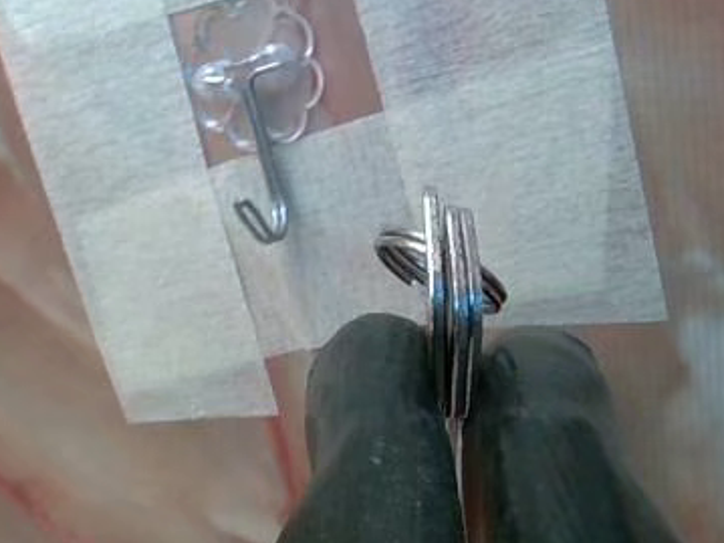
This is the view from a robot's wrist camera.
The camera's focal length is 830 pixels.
the spot at pixel (35,303) camera range:
148 millimetres.
far object the spot at pixel (47,313) vs the spot at pixel (670,49):
The spot at pixel (47,313).
which farther the spot at pixel (13,293) or the spot at pixel (608,118):
The spot at pixel (13,293).
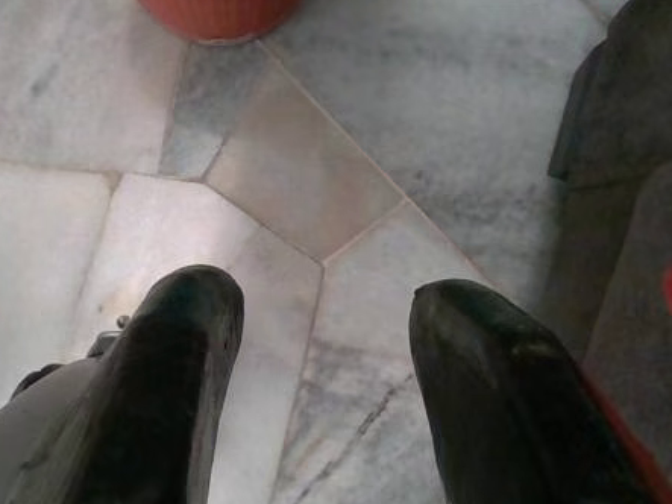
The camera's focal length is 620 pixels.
the spot at pixel (26,359) camera range:
605 millimetres.
far object the spot at pixel (502,266) vs the spot at pixel (31,474):
The spot at pixel (502,266).
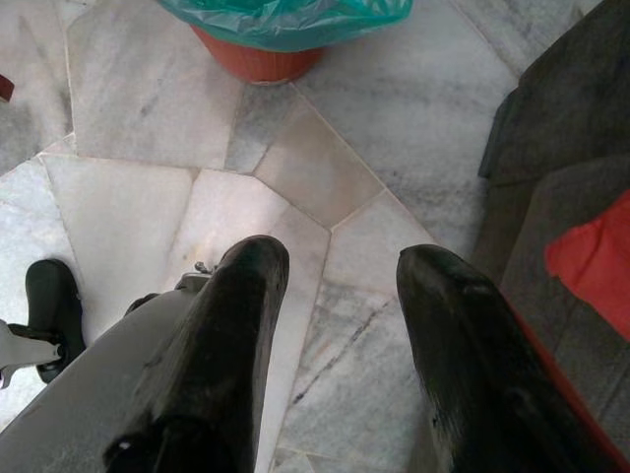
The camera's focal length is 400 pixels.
the spot at pixel (600,350) camera range:
289 millimetres.
